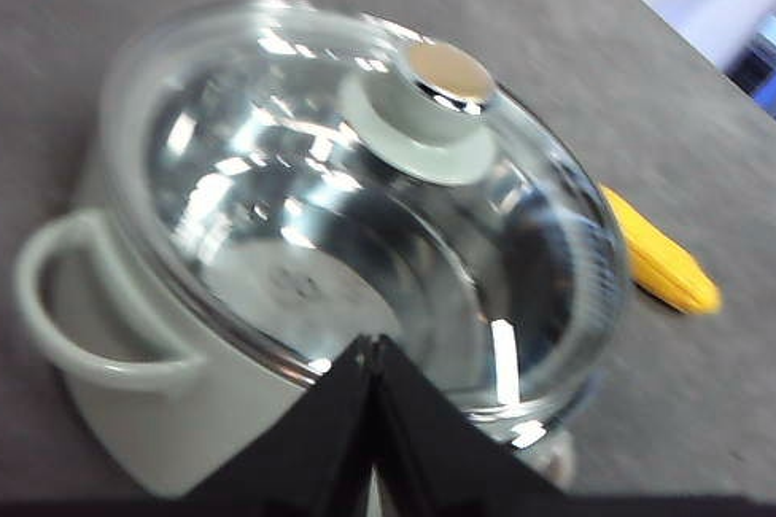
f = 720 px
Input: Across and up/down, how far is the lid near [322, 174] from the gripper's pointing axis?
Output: Go 2.8 centimeters to the left and 5.0 centimeters down.
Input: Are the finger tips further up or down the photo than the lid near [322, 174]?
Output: The finger tips are further down in the photo.
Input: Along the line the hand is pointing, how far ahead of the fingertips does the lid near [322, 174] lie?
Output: That'd be 27.5 centimeters.
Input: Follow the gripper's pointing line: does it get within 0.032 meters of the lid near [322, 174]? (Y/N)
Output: N
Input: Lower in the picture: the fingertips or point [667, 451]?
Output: In the picture, point [667, 451] appears lower than the fingertips.
